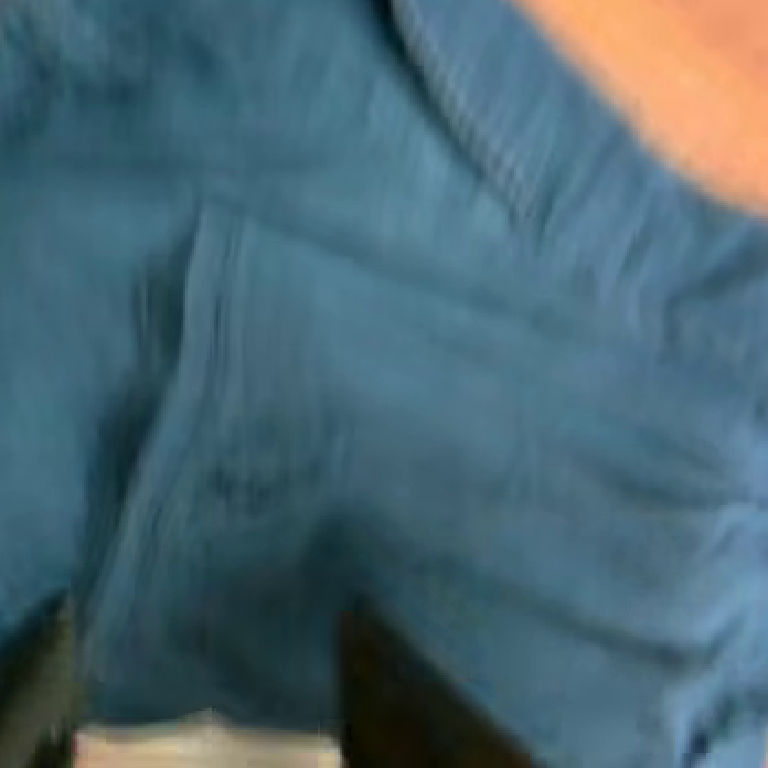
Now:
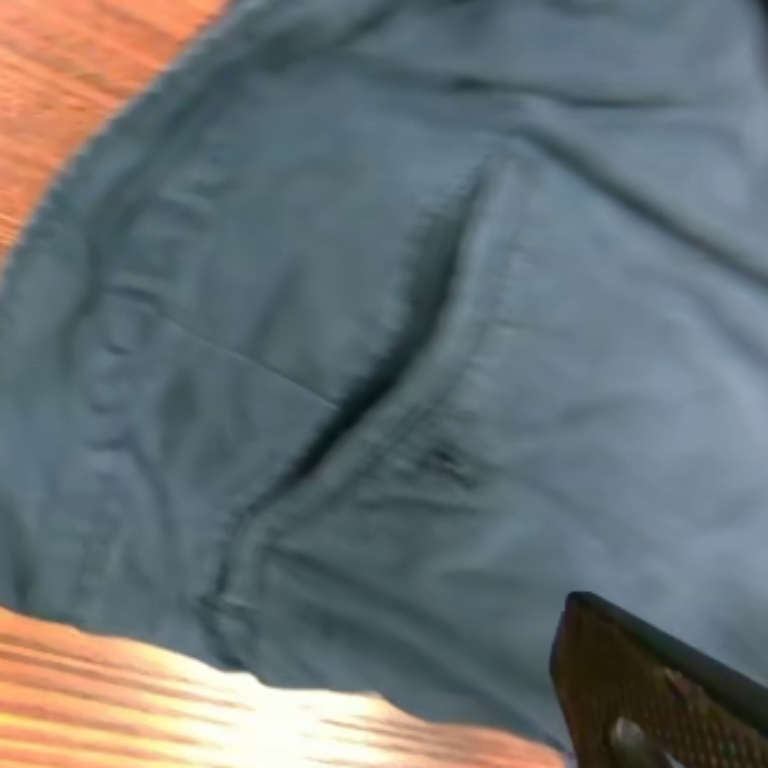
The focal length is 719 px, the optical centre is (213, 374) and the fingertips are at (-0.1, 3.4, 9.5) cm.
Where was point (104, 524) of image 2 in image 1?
out of view
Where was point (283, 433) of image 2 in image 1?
[62, 494]
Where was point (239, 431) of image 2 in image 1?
[21, 498]
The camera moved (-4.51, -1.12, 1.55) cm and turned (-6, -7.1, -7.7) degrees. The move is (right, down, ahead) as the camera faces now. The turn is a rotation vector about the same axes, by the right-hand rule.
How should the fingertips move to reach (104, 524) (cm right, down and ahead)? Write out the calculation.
Same point in image 1: out of view, so can't triangulate
Depth: about 18.3 cm
Right of the camera = (x - centre x) * depth / focal length = (104 - 213) * 18.3 / 719 = -2.8 cm
Down from the camera = (y - centre y) * depth / focal length = (524 - 374) * 18.3 / 719 = 3.8 cm
Offset = (right, down, depth) - fingertips = (-2.8, 3.8, 18.3) - (-0.1, 3.4, 9.5) = (-2.7, 0.4, 8.8) cm
Is that point where the fingertips would close? no
